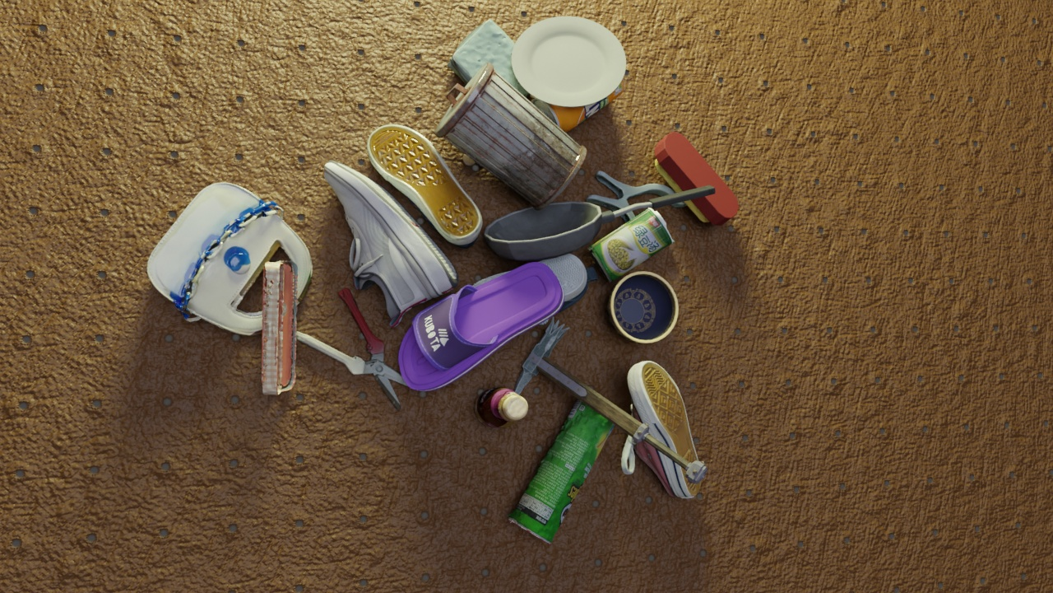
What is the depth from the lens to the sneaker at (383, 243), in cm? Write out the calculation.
Edges: (324, 164), (440, 296)
Physical size across the view ≈ 25.7 cm
Apparent size = √((440 − 324)² + (296 − 164)²) = 176 px
Focal length ≈ 750 px
Depth = focal length × physical size ÷ apparent size = 750 × 25.7 ÷ 176 = 109.5 cm
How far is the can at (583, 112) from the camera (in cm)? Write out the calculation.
Edges: (532, 101), (622, 88)
Physical size across the view ≈ 14.6 cm
Apparent size = √((622 − 532)² + (101 − 88)²) = 91 px
Depth = focal length × physical size ÷ apparent size = 750 × 14.6 ÷ 91 = 120.3 cm
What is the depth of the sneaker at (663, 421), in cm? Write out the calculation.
Edges: (645, 360), (679, 498)
Physical size across the view ≈ 21.9 cm
Apparent size = √((679 − 645)² + (498 − 360)²) = 142 px
Depth = focal length × physical size ÷ apparent size = 750 × 21.9 ÷ 142 = 115.7 cm
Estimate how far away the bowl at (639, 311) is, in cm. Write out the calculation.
Edges: (643, 271), (643, 343)
Physical size across the view ≈ 11.5 cm
Apparent size = 343 − 271 = 72 px
Depth = focal length × physical size ÷ apparent size = 750 × 11.5 ÷ 72 = 119.8 cm
